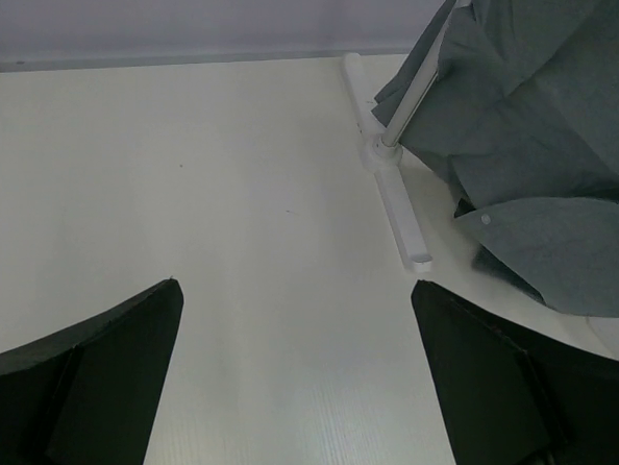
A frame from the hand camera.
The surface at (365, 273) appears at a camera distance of 533mm.
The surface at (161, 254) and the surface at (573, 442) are 499mm apart.
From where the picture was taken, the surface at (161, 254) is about 507mm away.
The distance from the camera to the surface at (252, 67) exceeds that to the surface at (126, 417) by 547mm.
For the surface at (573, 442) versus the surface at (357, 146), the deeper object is the surface at (357, 146).
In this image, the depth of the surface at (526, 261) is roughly 432mm.
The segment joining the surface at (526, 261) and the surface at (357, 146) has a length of 288mm.
